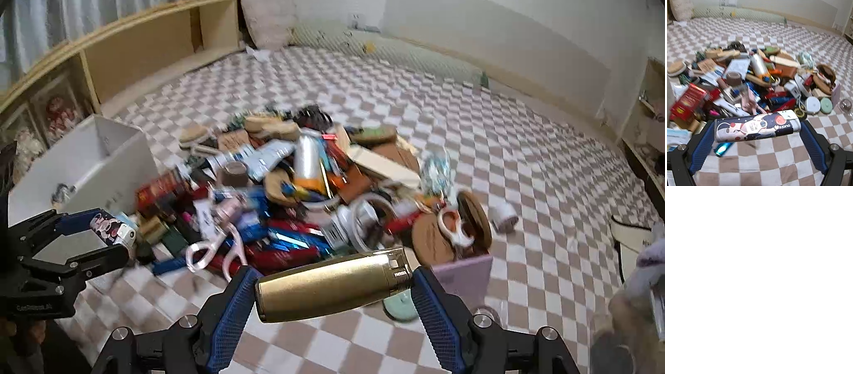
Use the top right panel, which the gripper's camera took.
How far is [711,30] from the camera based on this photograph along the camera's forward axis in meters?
0.682

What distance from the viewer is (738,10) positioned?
3.044 feet

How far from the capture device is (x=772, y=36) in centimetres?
74.5

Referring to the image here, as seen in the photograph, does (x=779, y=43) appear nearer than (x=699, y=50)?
No

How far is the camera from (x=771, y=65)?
0.409 m

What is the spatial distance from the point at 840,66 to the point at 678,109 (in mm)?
808

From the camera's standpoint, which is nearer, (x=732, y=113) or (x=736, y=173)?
(x=736, y=173)

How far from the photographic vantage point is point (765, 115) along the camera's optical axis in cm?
11.6

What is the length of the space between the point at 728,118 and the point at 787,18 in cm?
134.2

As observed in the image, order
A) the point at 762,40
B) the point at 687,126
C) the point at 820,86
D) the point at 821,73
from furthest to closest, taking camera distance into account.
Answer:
the point at 762,40, the point at 821,73, the point at 820,86, the point at 687,126

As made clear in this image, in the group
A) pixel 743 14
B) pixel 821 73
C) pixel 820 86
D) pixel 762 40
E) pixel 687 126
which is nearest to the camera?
pixel 687 126

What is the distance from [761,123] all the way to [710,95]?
22.0 centimetres

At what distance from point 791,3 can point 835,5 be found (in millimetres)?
601

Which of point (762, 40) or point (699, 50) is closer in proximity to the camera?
point (699, 50)

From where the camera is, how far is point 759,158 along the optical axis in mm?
226

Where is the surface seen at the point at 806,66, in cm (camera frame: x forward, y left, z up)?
(45.7, -18.6, 10.5)

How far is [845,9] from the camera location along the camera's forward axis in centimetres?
100.6

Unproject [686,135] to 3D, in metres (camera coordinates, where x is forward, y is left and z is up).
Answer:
(0.194, 0.140, -0.083)

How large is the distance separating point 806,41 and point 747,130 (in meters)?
0.884

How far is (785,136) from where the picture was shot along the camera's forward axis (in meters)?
0.275

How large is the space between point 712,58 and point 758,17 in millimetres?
779

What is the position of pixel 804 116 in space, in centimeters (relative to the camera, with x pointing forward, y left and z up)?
(30.6, -11.8, -6.3)

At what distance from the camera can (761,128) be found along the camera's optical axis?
0.349ft
